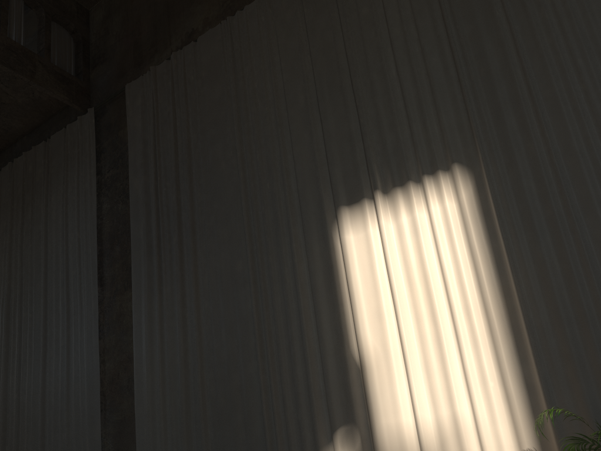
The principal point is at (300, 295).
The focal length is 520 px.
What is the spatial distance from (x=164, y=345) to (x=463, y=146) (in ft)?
17.7

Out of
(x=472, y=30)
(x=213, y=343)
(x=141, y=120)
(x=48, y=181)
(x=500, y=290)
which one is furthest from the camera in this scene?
(x=48, y=181)

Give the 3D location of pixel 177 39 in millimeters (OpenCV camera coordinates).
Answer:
(-2362, -4920, 9909)

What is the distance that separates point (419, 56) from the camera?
22.5 feet

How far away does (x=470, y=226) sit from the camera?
237 inches

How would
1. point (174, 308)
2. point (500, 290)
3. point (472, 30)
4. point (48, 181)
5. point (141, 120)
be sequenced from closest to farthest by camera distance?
1. point (500, 290)
2. point (472, 30)
3. point (174, 308)
4. point (141, 120)
5. point (48, 181)

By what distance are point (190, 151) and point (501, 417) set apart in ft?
21.4

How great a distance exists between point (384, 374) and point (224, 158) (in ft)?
14.6

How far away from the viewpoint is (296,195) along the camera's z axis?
7.58 metres

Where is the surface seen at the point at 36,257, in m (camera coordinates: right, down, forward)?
(-5.54, -0.79, 10.83)

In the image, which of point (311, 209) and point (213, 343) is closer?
point (311, 209)

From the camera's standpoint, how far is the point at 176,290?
27.5 ft

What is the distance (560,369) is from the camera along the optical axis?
5.31 meters

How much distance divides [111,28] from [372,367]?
9629 millimetres

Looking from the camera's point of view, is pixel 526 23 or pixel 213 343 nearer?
pixel 526 23

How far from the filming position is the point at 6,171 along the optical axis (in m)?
12.2

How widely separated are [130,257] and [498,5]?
701 cm

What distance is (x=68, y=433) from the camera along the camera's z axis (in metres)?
9.26

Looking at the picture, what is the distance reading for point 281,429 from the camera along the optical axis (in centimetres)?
694

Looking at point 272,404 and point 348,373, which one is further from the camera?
point 272,404

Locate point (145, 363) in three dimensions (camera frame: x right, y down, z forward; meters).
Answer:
(-2.56, 1.13, 8.49)

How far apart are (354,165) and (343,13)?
7.99ft

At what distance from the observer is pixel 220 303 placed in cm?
790
